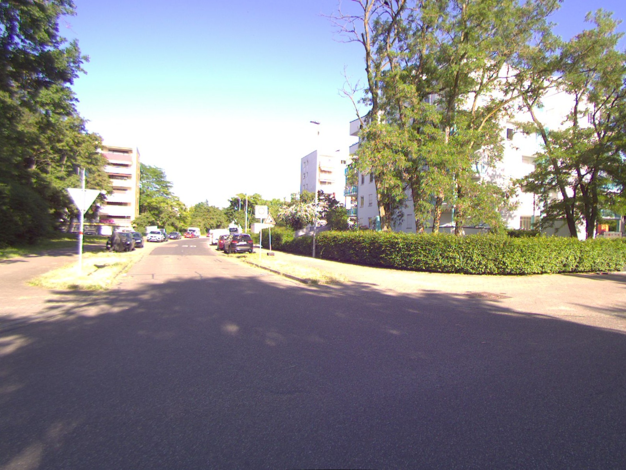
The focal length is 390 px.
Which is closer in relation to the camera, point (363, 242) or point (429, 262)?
point (429, 262)

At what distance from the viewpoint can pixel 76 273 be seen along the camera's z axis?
39.2 ft

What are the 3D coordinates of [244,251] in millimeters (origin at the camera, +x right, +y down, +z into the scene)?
(-4776, 1120, 27669)

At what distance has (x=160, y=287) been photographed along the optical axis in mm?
11042

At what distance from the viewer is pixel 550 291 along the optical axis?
440 inches

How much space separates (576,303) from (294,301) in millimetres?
7221

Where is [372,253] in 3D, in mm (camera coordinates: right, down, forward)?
(2914, 875, 18680)

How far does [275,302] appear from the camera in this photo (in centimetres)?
876

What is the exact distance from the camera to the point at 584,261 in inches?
653

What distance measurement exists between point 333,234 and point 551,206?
1632 cm

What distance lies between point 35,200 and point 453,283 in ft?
87.3

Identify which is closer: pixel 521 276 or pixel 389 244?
pixel 521 276

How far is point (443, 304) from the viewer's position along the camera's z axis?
30.2 ft

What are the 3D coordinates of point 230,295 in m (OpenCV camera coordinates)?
(-2.01, 1.42, 9.64)

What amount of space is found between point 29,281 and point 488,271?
15523mm

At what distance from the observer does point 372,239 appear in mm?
18330

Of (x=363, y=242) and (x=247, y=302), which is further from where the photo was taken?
(x=363, y=242)

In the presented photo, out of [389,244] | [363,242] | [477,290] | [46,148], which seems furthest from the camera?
[46,148]

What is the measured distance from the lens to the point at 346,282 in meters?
12.7

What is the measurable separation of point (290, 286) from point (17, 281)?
7298 mm

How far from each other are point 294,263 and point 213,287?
7897mm

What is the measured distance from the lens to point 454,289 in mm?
11242

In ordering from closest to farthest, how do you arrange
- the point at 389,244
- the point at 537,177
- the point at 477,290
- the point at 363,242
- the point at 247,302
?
the point at 247,302, the point at 477,290, the point at 389,244, the point at 363,242, the point at 537,177
